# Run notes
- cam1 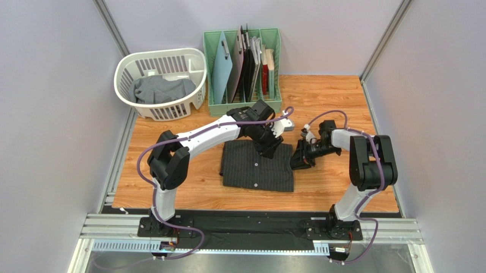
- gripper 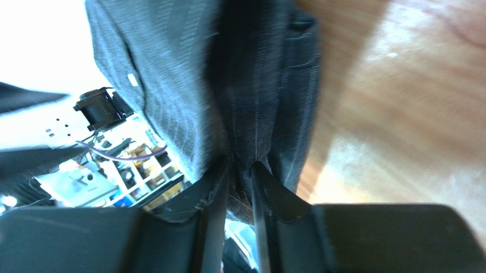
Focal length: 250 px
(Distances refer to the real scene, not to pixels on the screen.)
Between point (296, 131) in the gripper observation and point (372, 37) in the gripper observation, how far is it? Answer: 6.1cm.
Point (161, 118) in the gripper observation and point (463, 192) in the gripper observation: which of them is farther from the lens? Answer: Point (161, 118) in the gripper observation.
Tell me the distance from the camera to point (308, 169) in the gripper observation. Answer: 15.7cm.
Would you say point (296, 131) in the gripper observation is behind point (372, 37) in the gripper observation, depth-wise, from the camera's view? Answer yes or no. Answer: Yes.
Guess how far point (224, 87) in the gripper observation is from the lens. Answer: 12.3cm.
